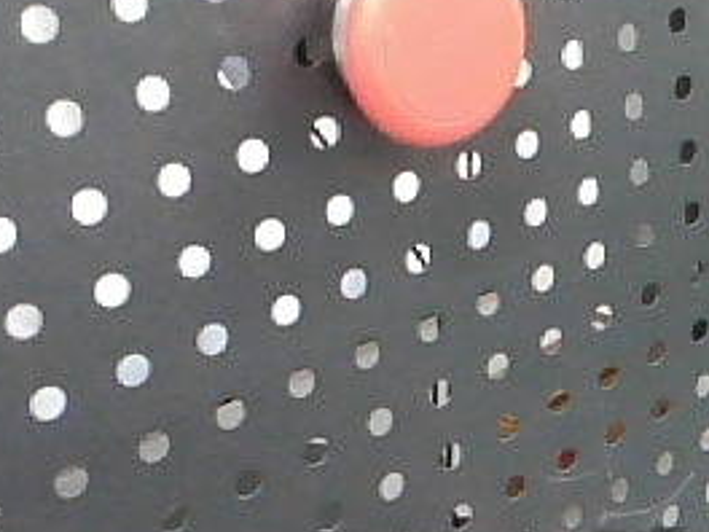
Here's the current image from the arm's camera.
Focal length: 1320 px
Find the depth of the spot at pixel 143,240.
24.0cm
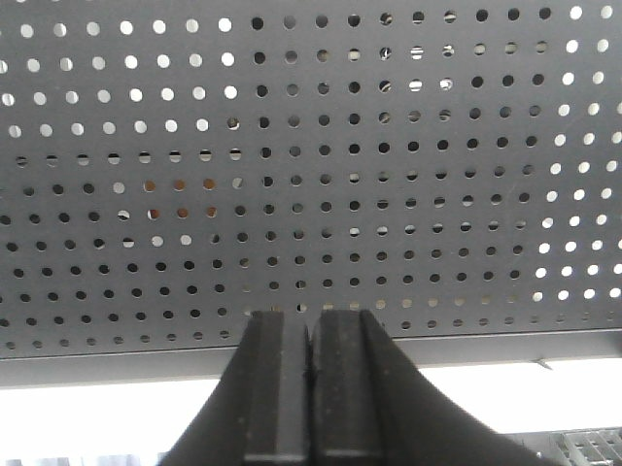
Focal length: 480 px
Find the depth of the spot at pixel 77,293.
27.5cm
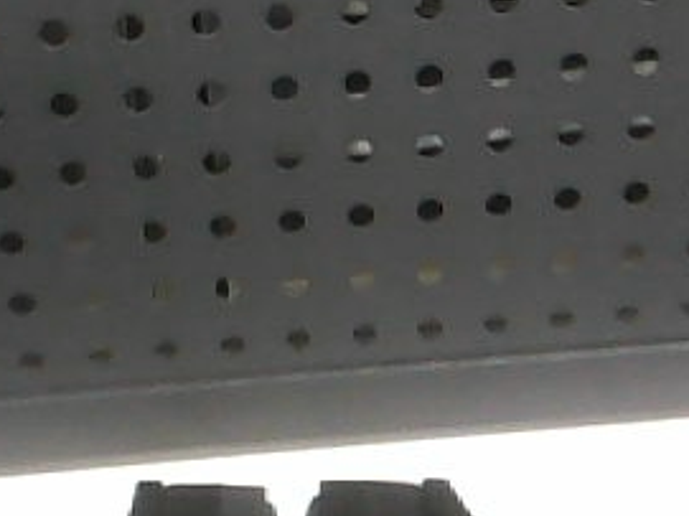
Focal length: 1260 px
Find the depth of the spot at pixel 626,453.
30.6cm
